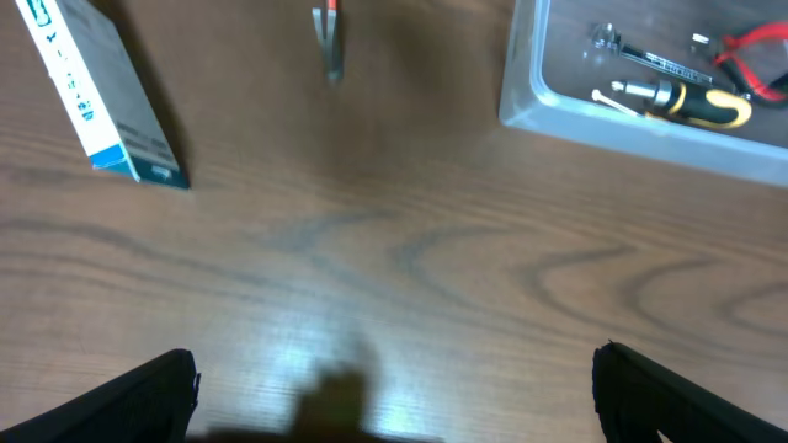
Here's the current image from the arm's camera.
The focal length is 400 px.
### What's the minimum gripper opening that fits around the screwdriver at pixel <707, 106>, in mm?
28 mm

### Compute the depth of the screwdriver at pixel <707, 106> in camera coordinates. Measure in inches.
13.6 in

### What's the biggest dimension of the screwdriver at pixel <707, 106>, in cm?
12.4 cm

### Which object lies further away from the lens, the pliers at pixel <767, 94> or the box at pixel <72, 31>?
the pliers

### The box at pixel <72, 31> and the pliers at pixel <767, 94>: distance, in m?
0.567 m

